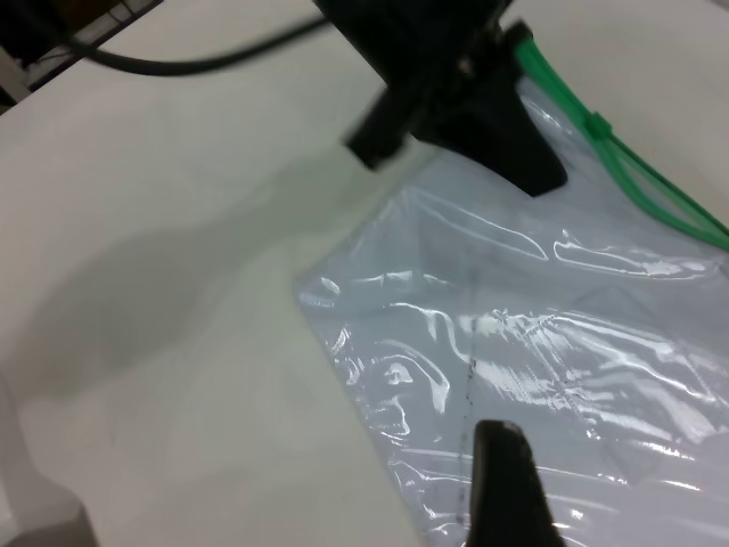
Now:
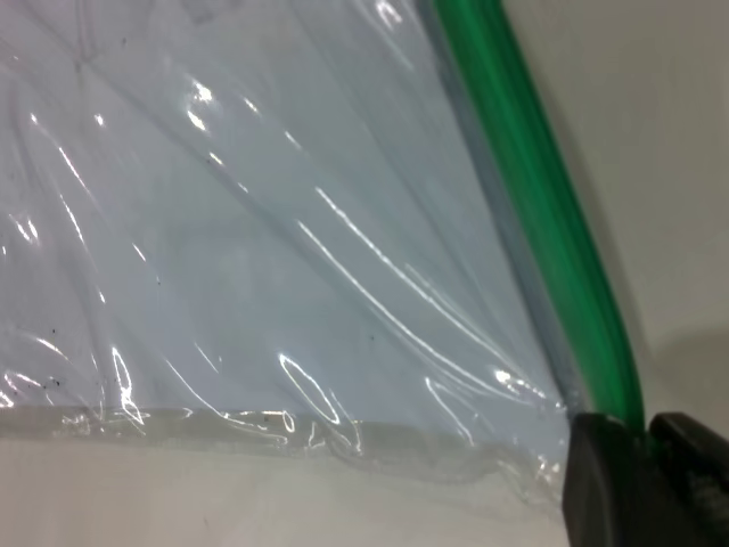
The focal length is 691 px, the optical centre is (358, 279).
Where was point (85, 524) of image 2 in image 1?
out of view
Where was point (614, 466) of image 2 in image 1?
on the gripper
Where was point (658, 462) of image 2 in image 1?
on the gripper
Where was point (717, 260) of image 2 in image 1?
out of view
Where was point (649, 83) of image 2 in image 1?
out of view
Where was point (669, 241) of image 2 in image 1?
out of view
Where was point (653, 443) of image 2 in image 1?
on the gripper
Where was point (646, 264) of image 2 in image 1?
out of view
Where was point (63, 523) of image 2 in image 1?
out of view
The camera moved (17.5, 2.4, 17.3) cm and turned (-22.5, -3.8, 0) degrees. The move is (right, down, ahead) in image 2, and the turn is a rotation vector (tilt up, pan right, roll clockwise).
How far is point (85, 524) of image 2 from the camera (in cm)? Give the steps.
Same point in image 1: out of view, so can't triangulate
Depth ~ 20.6 cm
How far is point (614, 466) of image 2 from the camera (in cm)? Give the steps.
Same point in image 1: it moves with the camera, so can't triangulate
Depth ~ 10.7 cm
